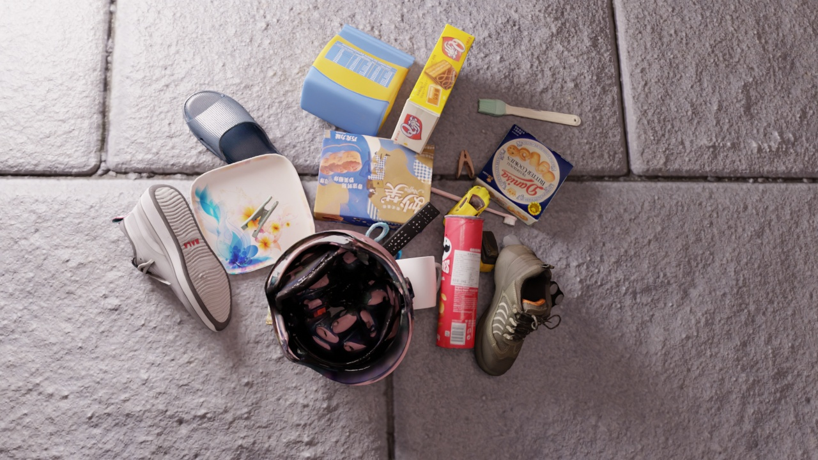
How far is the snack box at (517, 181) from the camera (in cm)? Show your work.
Opposite edges: (546, 146), (503, 207)
Real size across the line of sight ~ 14.5 cm
Size in pixels = sqrt((546 - 503)**2 + (207 - 146)**2) = 75 px
Focal length ~ 590 px
Depth = focal length * real size / size in pixels = 590 * 14.5 / 75 = 114.1 cm
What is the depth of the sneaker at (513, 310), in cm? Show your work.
Opposite edges: (529, 248), (490, 375)
Real size across the line of sight ~ 22.8 cm
Size in pixels = sqrt((529 - 490)**2 + (375 - 248)**2) = 133 px
Depth = focal length * real size / size in pixels = 590 * 22.8 / 133 = 101.1 cm
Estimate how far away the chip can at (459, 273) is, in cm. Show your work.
Opposite edges: (463, 216), (454, 348)
Real size across the line of sight ~ 23.5 cm
Size in pixels = sqrt((463 - 454)**2 + (348 - 216)**2) = 132 px
Depth = focal length * real size / size in pixels = 590 * 23.5 / 132 = 105.0 cm
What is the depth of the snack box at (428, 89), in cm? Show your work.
Opposite edges: (460, 30), (405, 146)
Real size across the line of sight ~ 23.4 cm
Size in pixels = sqrt((460 - 405)**2 + (146 - 30)**2) = 128 px
Depth = focal length * real size / size in pixels = 590 * 23.4 / 128 = 107.9 cm
